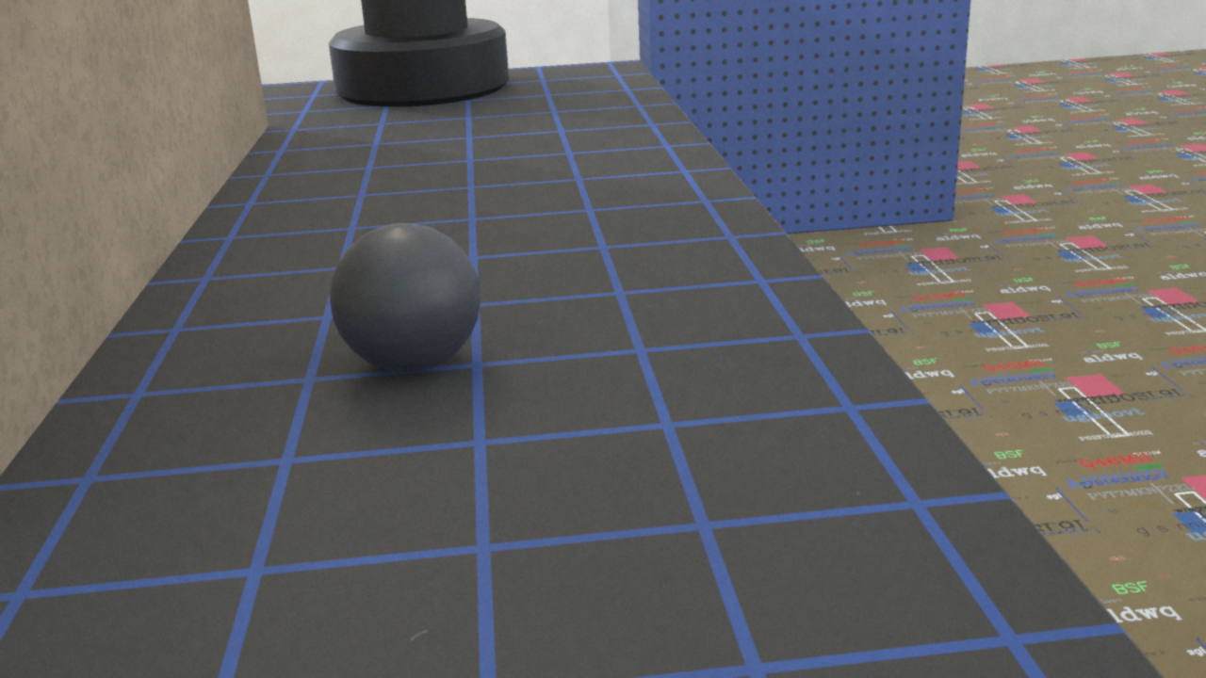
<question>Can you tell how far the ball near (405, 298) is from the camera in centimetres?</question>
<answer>Roughly 28.9 cm</answer>
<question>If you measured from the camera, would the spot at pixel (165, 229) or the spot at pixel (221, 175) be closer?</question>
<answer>The spot at pixel (165, 229)</answer>
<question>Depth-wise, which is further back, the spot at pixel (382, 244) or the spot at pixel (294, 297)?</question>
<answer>The spot at pixel (294, 297)</answer>
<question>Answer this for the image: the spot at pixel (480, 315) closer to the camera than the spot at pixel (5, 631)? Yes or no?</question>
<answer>No</answer>
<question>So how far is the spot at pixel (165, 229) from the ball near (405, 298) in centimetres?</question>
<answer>Roughly 16.7 cm</answer>
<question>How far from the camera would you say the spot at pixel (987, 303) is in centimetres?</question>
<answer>Roughly 198.0 cm</answer>
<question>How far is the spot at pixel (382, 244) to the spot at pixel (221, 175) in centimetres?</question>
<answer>Roughly 23.8 cm</answer>
